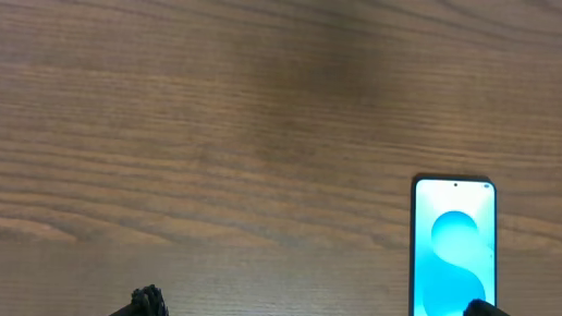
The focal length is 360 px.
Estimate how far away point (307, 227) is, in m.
0.299
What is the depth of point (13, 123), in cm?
28.2
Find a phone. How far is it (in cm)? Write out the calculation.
Position in the image: (453, 201)
Edges: (411, 269), (496, 271)
Apparent span = sqrt((496 - 411)^2 + (271 - 269)^2) = 85 px
Physical span ≈ 7.5 cm
Depth = focal length * physical span / apparent span = 360 * 7.5 / 85 = 31.8 cm
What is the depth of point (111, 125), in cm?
29.0
